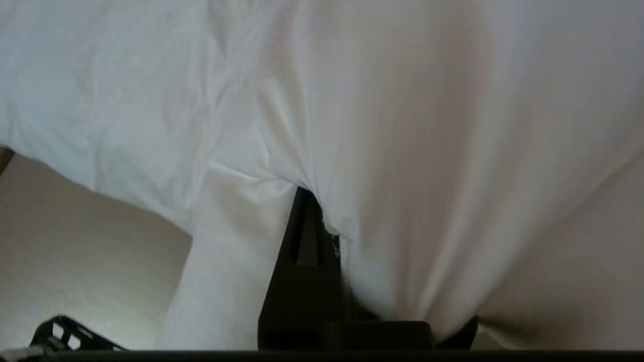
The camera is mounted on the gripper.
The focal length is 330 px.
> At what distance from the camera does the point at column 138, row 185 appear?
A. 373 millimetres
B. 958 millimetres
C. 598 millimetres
C
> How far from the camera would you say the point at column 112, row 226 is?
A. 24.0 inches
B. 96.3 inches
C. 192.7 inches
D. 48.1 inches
D
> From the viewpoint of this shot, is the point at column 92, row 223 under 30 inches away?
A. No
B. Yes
A
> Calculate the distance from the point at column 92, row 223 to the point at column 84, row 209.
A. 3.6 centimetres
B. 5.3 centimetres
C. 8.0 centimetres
C
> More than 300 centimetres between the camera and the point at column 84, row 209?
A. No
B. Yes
A
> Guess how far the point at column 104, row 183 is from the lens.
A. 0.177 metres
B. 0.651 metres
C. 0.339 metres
B
